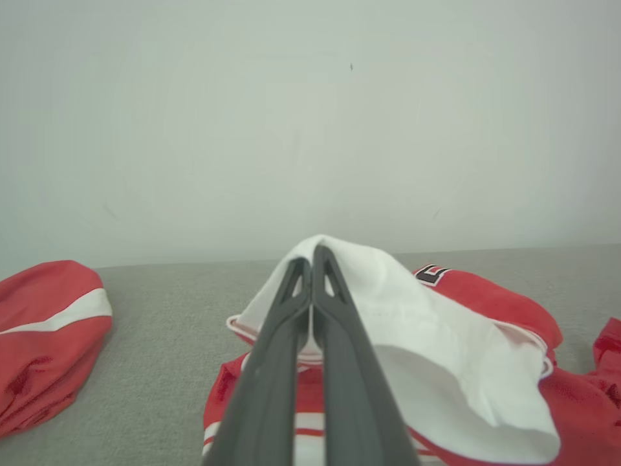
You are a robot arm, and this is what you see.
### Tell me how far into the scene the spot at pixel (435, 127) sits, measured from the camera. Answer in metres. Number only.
0.521

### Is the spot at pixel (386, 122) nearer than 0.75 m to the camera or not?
Yes

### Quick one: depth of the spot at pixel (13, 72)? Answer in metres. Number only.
0.409

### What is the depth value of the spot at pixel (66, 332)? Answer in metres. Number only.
0.242

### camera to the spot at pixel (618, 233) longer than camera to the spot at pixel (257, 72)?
Yes

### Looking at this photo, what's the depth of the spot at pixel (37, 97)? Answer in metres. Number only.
0.426

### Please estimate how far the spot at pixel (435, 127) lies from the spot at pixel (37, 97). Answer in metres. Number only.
0.602

